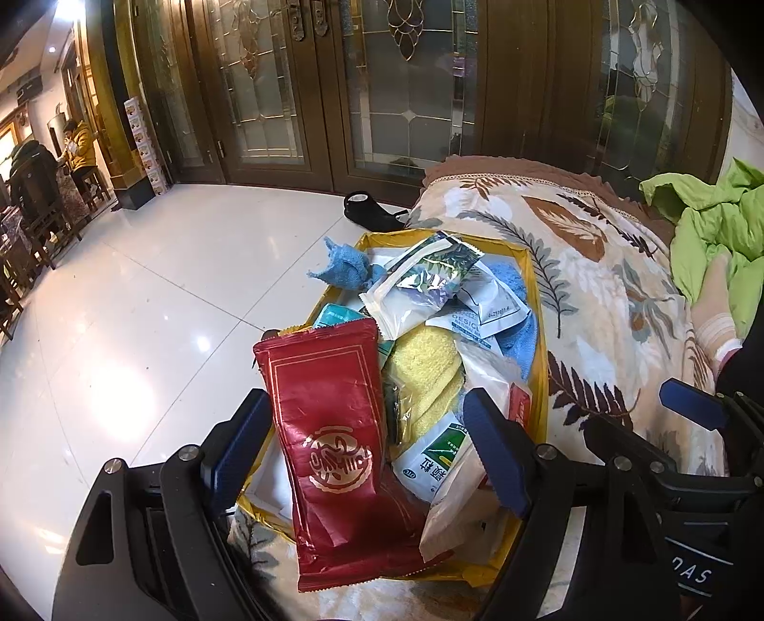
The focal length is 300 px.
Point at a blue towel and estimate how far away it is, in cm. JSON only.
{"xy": [348, 270], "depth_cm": 25.5}
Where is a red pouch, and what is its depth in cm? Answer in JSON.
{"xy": [359, 525], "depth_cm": 12.2}
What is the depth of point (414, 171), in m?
1.110
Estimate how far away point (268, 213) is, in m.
1.288
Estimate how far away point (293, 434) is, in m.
0.149
